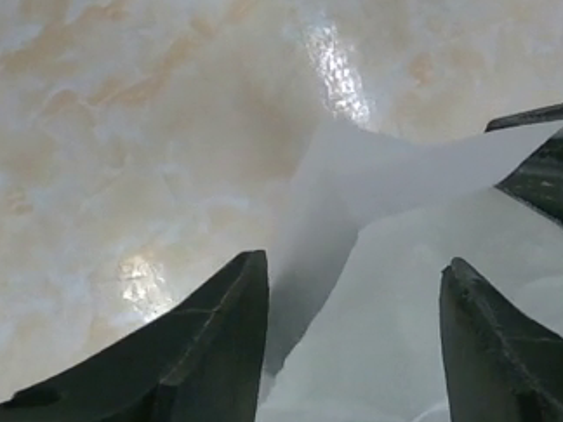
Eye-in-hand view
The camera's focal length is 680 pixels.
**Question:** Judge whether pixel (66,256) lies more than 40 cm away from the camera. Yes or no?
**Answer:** no

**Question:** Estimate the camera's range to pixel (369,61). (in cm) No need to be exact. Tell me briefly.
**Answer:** In this image, the depth of pixel (369,61) is roughly 31 cm.

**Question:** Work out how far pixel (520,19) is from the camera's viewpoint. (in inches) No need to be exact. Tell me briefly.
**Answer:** The depth of pixel (520,19) is 13 in.

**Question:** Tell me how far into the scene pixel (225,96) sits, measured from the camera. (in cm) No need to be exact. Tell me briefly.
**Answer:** The camera is separated from pixel (225,96) by 29 cm.

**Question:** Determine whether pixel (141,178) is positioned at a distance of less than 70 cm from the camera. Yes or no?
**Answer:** yes

